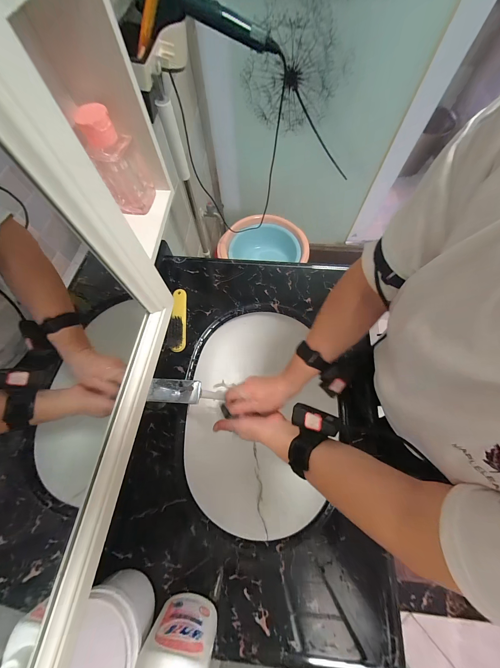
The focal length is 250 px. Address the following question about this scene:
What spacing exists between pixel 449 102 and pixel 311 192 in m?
1.099

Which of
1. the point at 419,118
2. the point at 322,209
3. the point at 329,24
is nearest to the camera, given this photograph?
the point at 329,24

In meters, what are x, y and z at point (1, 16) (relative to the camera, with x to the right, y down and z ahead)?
(-0.125, -0.160, 0.121)

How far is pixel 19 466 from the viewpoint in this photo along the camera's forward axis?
1.671ft

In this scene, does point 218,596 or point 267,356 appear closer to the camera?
point 218,596

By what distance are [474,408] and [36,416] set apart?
594 millimetres

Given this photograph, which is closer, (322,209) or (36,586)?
(36,586)

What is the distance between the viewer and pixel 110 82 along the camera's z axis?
1.029 feet

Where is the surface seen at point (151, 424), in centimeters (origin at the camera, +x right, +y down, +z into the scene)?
(-20.8, 18.9, 52.3)

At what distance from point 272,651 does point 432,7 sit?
1.534m

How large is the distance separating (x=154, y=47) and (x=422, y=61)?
0.955 metres

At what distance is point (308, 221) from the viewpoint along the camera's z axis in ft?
4.432

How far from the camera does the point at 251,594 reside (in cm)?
42.4

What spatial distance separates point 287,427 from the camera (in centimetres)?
41.5

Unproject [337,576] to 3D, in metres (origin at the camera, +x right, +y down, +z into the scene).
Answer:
(0.150, 0.416, 0.432)

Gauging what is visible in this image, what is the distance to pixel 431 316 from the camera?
243mm

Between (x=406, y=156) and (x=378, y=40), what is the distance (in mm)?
452

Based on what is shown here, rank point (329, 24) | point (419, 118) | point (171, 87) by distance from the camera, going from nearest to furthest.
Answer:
point (171, 87)
point (329, 24)
point (419, 118)

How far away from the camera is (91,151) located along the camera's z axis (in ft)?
1.123

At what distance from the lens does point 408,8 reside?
660 millimetres

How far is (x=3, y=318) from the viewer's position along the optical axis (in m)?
0.472

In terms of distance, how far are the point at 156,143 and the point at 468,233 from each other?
1.413ft
